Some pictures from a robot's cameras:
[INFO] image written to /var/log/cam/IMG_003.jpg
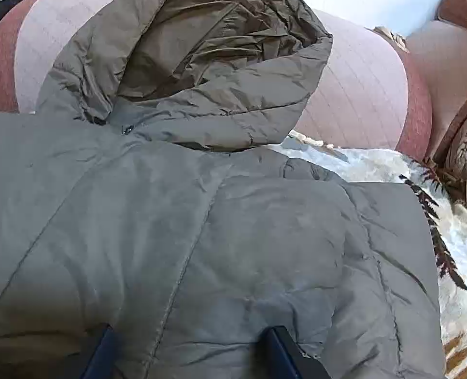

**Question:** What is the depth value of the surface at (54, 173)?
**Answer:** Its depth is about 0.139 m.

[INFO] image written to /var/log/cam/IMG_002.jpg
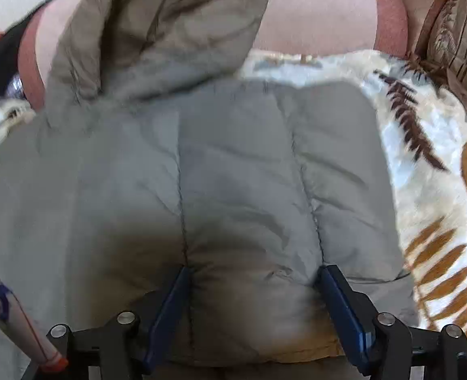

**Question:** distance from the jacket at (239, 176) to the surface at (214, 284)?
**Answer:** roughly 0.056 m

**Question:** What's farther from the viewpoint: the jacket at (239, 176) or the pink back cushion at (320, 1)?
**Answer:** The pink back cushion is further.

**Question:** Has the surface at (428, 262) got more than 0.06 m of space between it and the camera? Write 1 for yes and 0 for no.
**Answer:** 1

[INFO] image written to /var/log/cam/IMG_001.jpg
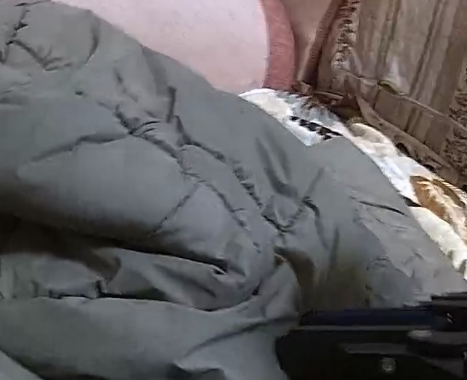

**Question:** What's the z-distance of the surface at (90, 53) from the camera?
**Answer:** It's about 0.175 m away.

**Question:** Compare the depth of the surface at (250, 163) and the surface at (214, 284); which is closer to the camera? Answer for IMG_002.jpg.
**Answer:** The surface at (214, 284), I think.

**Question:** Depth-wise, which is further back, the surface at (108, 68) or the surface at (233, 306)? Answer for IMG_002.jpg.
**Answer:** The surface at (108, 68).

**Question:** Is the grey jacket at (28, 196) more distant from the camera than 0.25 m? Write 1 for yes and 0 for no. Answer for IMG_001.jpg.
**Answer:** 0

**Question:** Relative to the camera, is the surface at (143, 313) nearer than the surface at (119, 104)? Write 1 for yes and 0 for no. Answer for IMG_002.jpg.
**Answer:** 1

